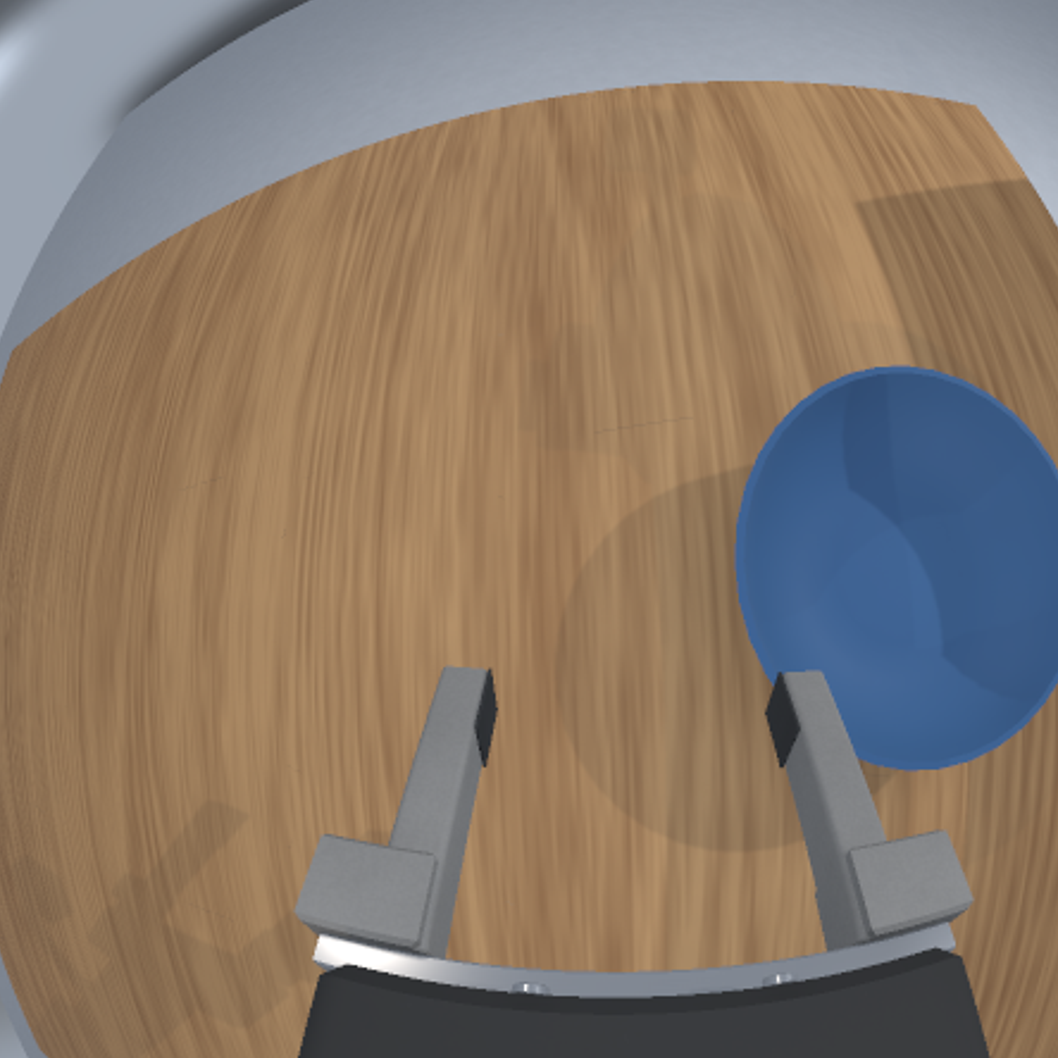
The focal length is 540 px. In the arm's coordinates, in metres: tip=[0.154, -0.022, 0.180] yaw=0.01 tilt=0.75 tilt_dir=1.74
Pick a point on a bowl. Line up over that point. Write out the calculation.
Bowl: pixel (911, 563)
Going straight down, the gripper lands at: (651, 676)
Gap right in the picture ≈ 0.105 m
Gap up in the picture ≈ 0.041 m
Picture right, in the arm's axes = (cos(yaw), sin(yaw)) = (cos(0.01), sin(0.01)) = (1.000, 0.010)
Picture up, in the arm's axes = (-sin(yaw), cos(yaw)) = (-0.010, 1.000)
Move = gap right * picture right + gap up * picture up = 0.105 * (1.000, 0.010) + 0.041 * (-0.010, 1.000) = (0.105, 0.042) m
New position = tip + move = (0.154, -0.022) + (0.105, 0.042) = (0.259, 0.020) m
Length of the move = sqrt(0.105^2 + 0.042^2) = 0.113 m
Lined up before the move (within 0.02 m)? 0.113 >= 0.02, so no
